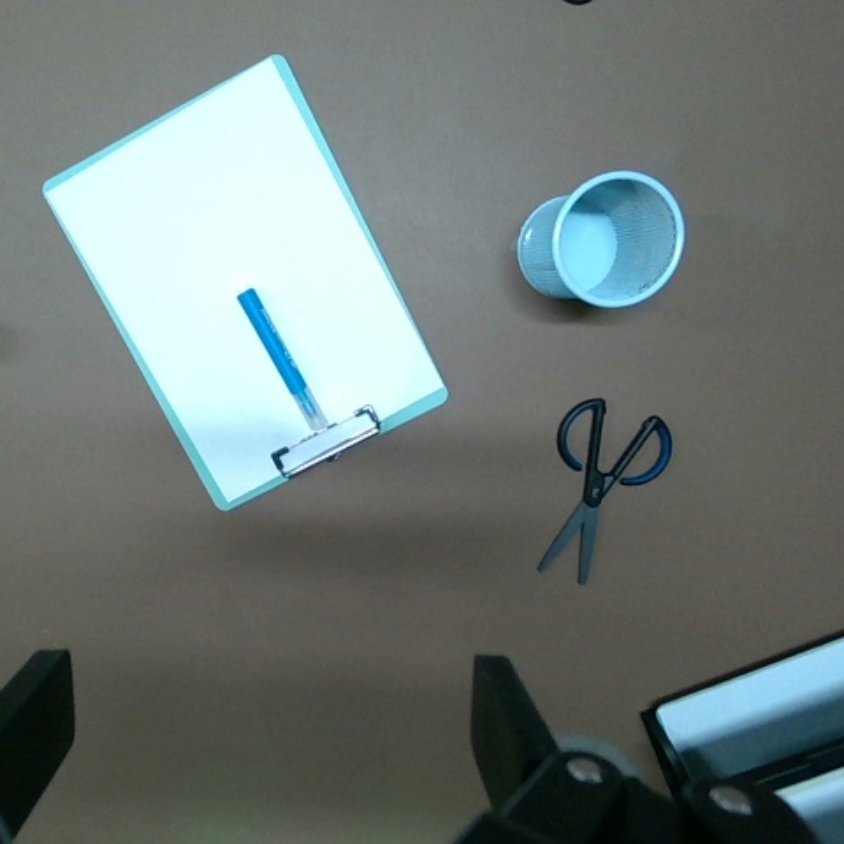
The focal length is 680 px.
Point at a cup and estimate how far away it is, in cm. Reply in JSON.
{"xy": [603, 245], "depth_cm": 54.2}
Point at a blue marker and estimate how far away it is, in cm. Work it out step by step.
Location: (247, 299)
Edges: (244, 291), (320, 430)
Apparent size = sqrt((320 - 244)^2 + (430 - 291)^2) = 158 px
Physical size ≈ 13.1 cm
Distance from the camera = focal length * physical size / apparent size = 680 * 13.1 / 158 = 56.4 cm
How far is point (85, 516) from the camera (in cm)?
59.9
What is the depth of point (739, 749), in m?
0.598
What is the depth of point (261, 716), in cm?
62.8
